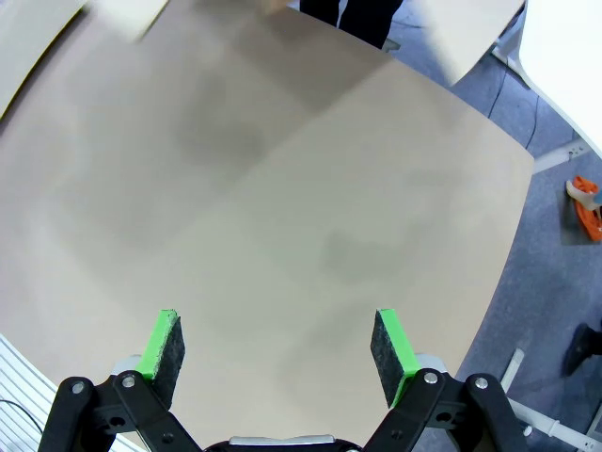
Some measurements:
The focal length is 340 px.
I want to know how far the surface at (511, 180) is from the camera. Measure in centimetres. I'd say 41.1 cm.
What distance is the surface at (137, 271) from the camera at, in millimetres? Depth: 351 mm.
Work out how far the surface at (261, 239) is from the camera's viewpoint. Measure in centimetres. Around 36.9 cm.
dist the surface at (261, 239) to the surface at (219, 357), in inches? Around 5.5 in.
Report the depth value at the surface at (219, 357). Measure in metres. Close to 0.350 m.
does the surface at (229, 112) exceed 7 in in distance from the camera Yes
